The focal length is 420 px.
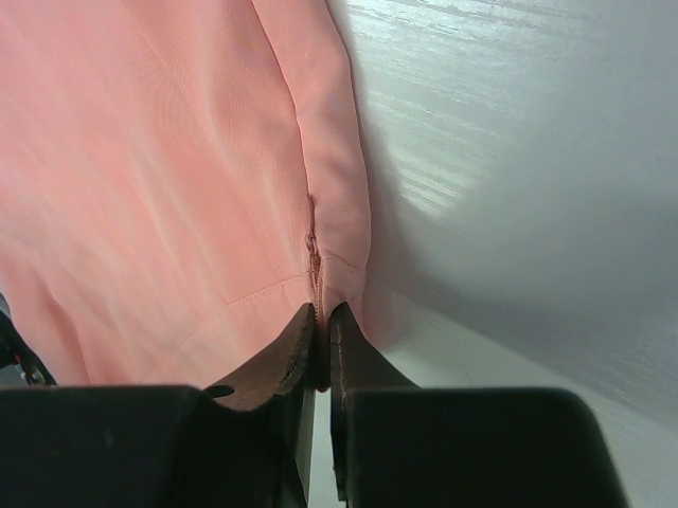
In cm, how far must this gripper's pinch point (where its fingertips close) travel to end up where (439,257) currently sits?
4.3

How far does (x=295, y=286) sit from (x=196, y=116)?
0.264 feet

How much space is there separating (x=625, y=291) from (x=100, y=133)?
24.4cm

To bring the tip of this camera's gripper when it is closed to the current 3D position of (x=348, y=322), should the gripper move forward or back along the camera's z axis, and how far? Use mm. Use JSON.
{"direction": "back", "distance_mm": 28}

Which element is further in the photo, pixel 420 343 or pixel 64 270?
pixel 64 270

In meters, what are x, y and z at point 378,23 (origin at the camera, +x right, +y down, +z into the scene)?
(0.011, -0.068, 0.121)

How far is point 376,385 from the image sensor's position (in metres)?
0.077

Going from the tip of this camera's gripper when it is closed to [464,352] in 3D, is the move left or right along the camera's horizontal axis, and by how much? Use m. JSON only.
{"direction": "right", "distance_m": 0.050}

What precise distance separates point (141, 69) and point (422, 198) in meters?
0.137

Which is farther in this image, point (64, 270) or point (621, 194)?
point (64, 270)

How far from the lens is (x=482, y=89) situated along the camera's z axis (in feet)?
0.366

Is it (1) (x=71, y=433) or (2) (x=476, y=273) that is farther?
(2) (x=476, y=273)

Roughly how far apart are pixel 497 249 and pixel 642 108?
5.0 cm

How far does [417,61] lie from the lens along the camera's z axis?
0.119 meters

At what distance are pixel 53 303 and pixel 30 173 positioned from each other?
0.444 ft

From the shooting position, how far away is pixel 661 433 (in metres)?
0.121

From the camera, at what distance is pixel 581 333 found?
12.3 cm

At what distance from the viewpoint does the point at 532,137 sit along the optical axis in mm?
109

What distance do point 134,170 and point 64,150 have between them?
7.4cm

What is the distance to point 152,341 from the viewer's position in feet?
0.942

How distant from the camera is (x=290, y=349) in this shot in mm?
98

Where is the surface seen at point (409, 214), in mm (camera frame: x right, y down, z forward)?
(23, -14, 140)

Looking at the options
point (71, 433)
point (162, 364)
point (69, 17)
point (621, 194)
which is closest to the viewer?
point (71, 433)

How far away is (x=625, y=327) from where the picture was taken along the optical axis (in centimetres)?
11.5

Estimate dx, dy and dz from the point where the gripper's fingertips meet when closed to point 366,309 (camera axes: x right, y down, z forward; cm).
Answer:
(1.5, 0.2, 2.0)

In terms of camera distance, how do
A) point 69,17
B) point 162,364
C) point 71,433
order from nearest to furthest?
point 71,433 < point 69,17 < point 162,364

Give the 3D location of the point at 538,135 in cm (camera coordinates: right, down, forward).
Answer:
(5.1, -3.2, 10.8)
